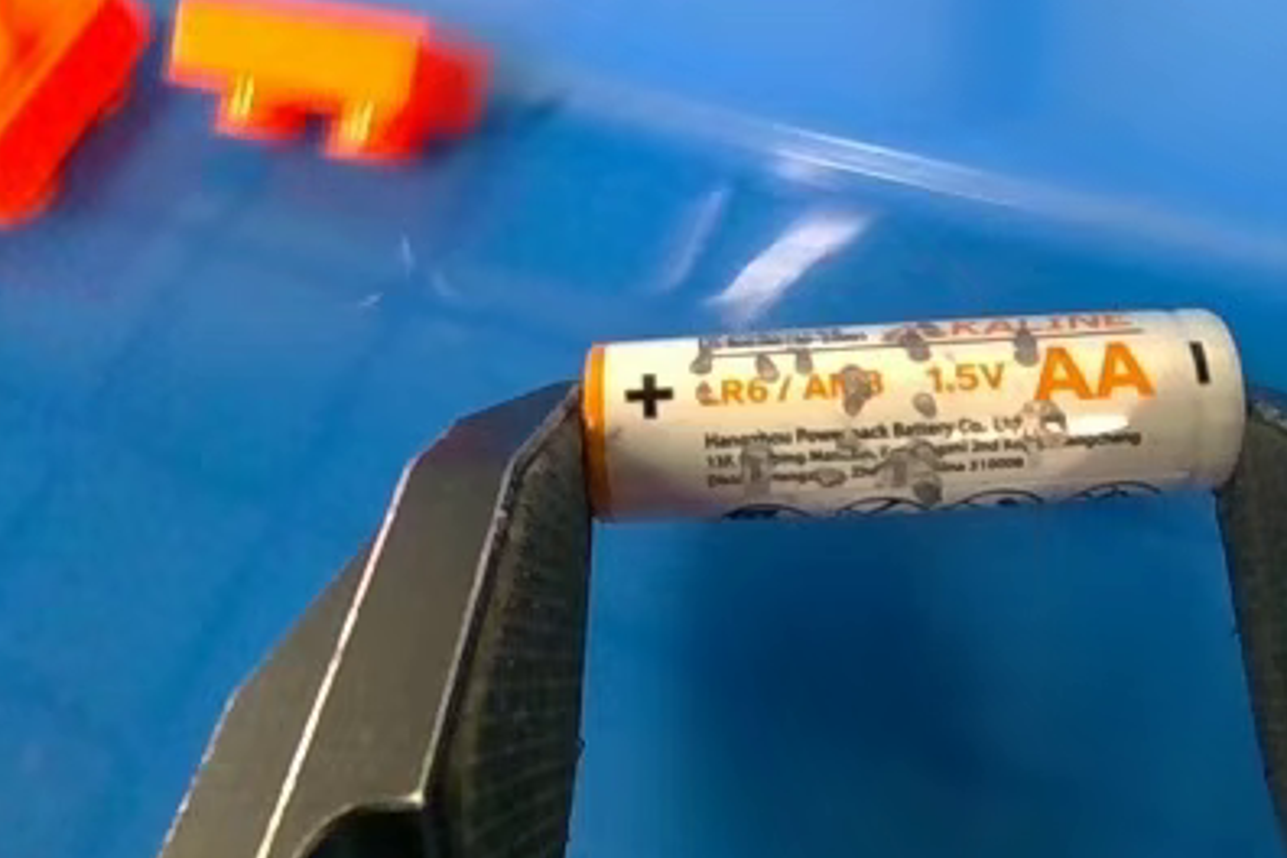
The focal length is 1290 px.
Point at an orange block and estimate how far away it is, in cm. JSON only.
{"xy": [290, 56], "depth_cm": 15.6}
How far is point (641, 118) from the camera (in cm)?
15.5
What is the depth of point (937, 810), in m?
0.10
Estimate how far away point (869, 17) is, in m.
0.13
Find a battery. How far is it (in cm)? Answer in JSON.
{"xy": [1022, 411], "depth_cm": 9.4}
